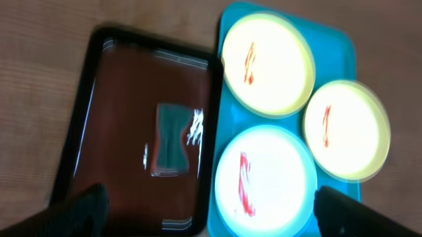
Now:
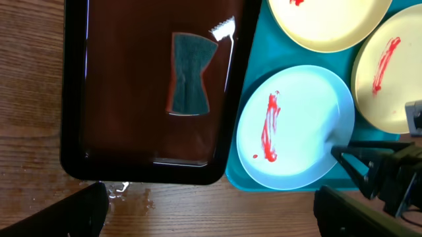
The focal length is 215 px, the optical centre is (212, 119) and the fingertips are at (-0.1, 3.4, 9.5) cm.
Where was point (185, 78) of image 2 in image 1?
[167, 138]
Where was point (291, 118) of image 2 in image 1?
[262, 172]
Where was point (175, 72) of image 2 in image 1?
[158, 134]
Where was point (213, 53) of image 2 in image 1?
[190, 119]
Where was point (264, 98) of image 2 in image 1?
[235, 153]
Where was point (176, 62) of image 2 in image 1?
[160, 126]
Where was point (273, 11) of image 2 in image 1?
[231, 89]
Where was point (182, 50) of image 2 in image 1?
[165, 116]
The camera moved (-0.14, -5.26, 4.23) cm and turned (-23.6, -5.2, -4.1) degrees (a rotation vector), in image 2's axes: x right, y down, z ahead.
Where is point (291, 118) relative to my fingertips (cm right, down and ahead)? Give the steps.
Match in image 1: (262, 172)
Lens distortion: small
Corrected for the turn = (262, 172) rotated by (23.6, 5.2, 4.1) degrees = (281, 86)
Shift in y = 86 - 118 = -32 px
Pixels from centre = 86 - 119 = -33 px
Depth = (focal length × move down - pixels from centre × move ahead) / shift = (215 × (-5.26) - (-33) × 4.23) / (-32) = (-1130.9 - (-139.59)) / (-32) = -991.31 / (-32) = 31.0 cm
Right of the camera ≈ 11.4 cm
Down from the camera ≈ 0.0 cm
Offset = (right, down, depth) - fingertips = (11.4, 0.0, 31.0) - (-0.1, 3.4, 9.5) = (11.5, -3.4, 21.5) cm
Between the fingers? no
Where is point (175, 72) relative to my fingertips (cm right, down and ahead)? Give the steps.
Match in image 1: (158, 134)
Lens distortion: small
Corrected for the turn = (158, 134) rotated by (23.6, 5.2, 4.1) degrees = (178, 40)
Shift in y = 40 - 72 = -32 px
Pixels from centre = 40 - 119 = -79 px
Depth = (focal length × move down - pixels from centre × move ahead) / shift = (215 × (-5.26) - (-79) × 4.23) / (-32) = (-1130.9 - (-334.17)) / (-32) = -796.73 / (-32) = 24.9 cm
Right of the camera = (x - centre x) × depth / focal length = (175 - 212) × 24.9 / 215 = -4.3 cm
Down from the camera = (y - centre y) × depth / focal length = (72 - 119) × 24.9 / 215 = -5.4 cm
Offset = (right, down, depth) - fingertips = (-4.3, -5.4, 24.9) - (-0.1, 3.4, 9.5) = (-4.2, -8.8, 15.4) cm
Between the fingers? no
